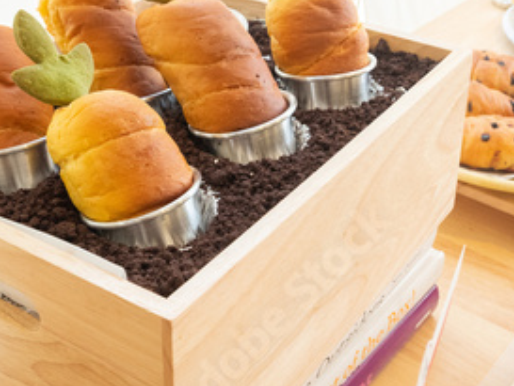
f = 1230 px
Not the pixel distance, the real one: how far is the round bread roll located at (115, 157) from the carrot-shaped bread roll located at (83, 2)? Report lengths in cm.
14.1 cm
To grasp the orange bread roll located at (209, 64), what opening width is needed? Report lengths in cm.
5.9 cm
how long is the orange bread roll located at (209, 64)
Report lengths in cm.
9.6 cm
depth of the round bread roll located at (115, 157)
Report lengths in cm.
68.7 cm
